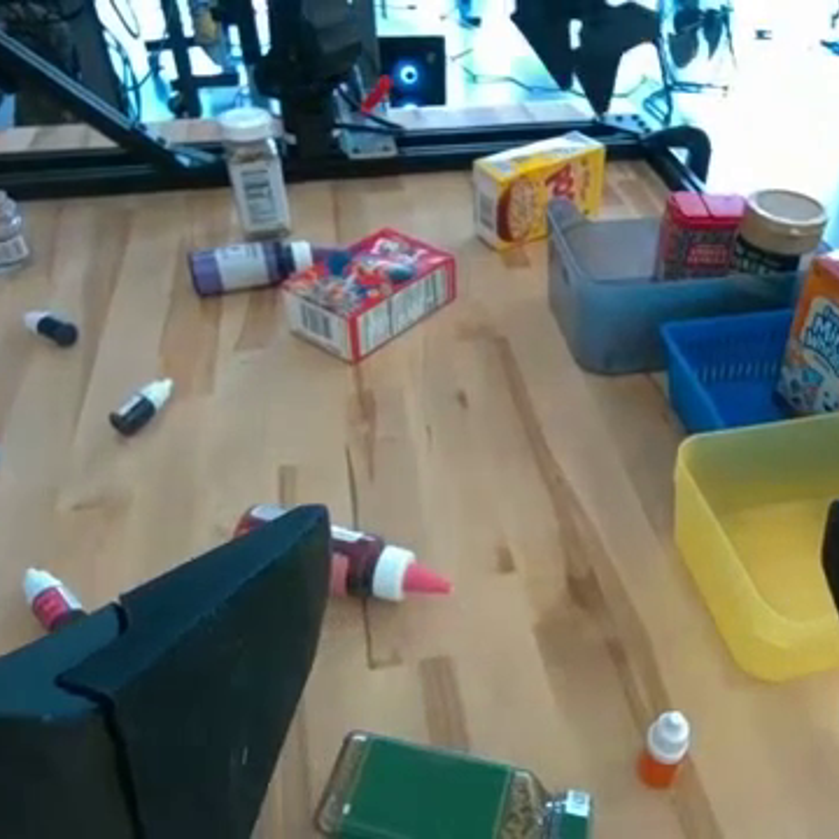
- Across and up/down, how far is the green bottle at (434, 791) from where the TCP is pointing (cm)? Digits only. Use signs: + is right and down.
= -4.5, 18.7
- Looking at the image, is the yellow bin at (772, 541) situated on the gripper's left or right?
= right
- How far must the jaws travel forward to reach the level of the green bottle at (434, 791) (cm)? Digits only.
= 12.9
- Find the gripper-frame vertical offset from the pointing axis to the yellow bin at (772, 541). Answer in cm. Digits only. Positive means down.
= 17.4
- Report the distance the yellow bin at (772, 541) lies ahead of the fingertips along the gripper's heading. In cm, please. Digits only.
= 30.1
